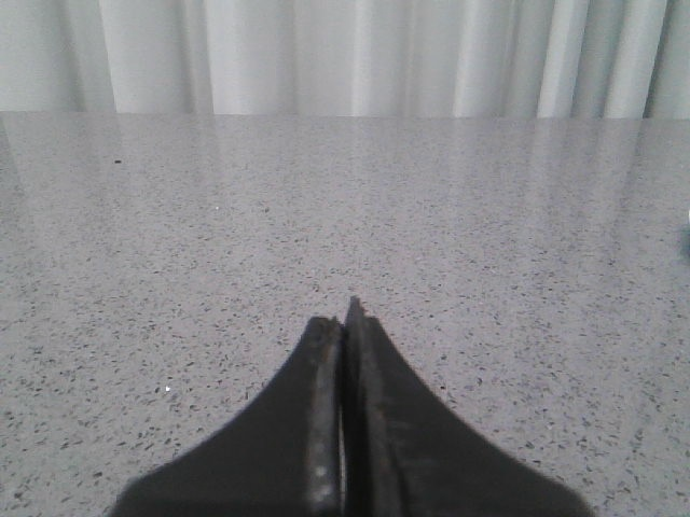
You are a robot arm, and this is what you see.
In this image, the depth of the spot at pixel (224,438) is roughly 7.0 cm.
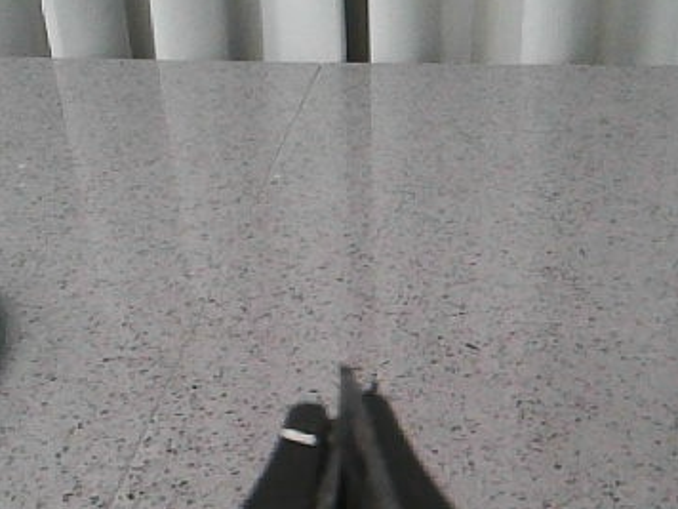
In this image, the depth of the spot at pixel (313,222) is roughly 50.1 cm.
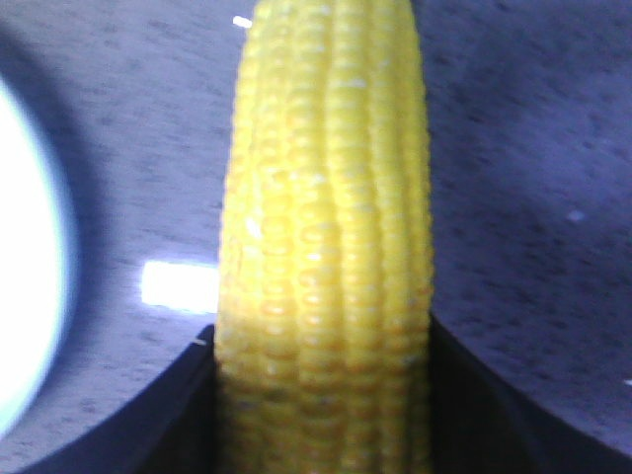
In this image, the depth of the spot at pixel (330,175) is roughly 8.4 cm.
